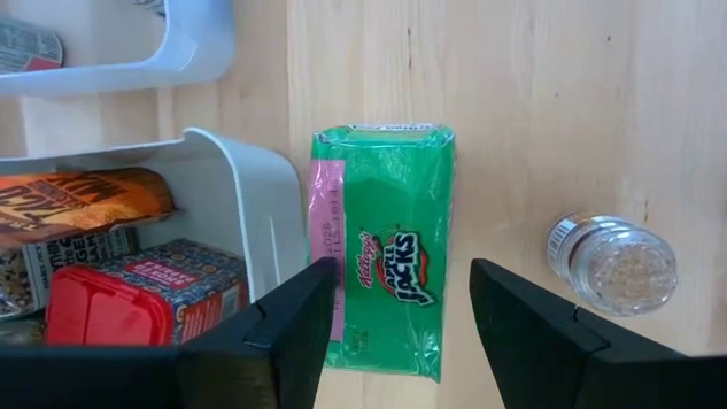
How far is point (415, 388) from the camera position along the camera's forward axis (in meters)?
0.232

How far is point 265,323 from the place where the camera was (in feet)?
0.217

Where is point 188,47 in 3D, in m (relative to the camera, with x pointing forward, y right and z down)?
(0.187, -0.088, -0.079)

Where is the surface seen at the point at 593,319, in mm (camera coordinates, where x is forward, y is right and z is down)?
(68, 43, 21)

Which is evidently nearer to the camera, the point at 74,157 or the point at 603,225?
the point at 603,225

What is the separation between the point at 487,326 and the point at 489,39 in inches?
6.56

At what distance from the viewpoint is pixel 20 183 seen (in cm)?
19.0

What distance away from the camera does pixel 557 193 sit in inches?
7.97

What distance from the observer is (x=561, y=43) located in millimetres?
194

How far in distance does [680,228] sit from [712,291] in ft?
0.123

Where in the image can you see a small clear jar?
[612, 263]

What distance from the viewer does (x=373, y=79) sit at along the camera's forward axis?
0.217m

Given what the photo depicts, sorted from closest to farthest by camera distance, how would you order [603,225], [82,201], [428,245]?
[428,245], [603,225], [82,201]

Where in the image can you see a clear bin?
(255, 195)

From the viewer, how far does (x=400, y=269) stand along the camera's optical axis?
101mm

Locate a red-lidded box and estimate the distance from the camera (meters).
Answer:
[123,299], 0.169 meters

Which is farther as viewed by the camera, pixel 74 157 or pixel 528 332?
pixel 74 157

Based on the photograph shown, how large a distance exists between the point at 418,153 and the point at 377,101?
130 mm

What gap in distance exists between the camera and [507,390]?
0.271 feet
